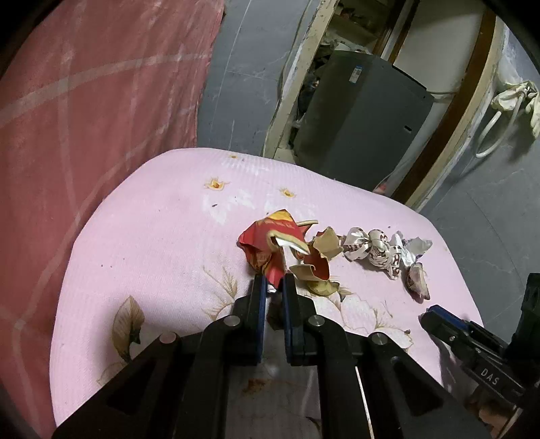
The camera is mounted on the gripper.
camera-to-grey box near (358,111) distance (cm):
81.1
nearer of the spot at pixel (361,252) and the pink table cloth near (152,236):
pink table cloth near (152,236)
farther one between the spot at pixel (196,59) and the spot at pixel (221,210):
spot at pixel (196,59)
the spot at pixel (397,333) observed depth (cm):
12.1
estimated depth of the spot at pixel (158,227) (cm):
12.3
